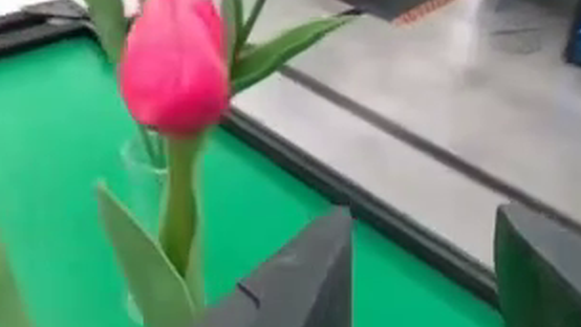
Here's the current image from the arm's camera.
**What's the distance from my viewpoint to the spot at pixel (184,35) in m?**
Around 0.18 m

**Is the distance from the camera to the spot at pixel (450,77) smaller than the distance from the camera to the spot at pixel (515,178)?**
Nope

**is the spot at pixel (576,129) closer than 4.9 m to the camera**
Yep

